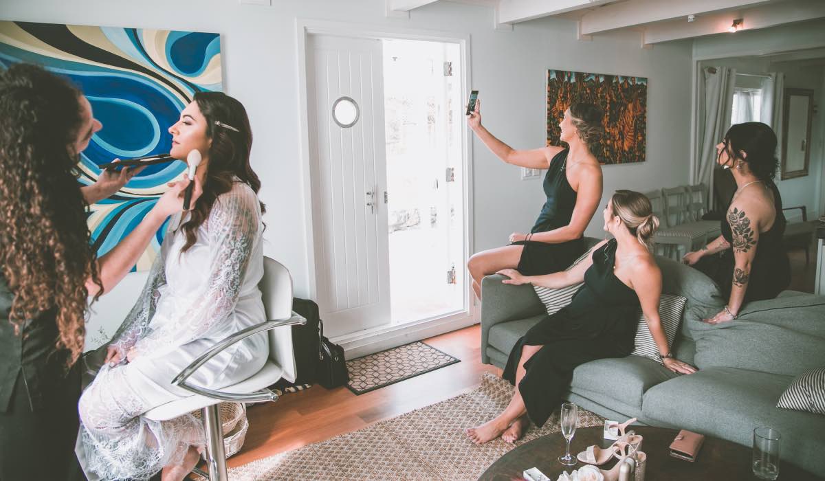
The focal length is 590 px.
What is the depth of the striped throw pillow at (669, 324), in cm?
293.4
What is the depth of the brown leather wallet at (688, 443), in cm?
192.8
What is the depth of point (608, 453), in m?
1.909
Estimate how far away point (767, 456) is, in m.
1.751
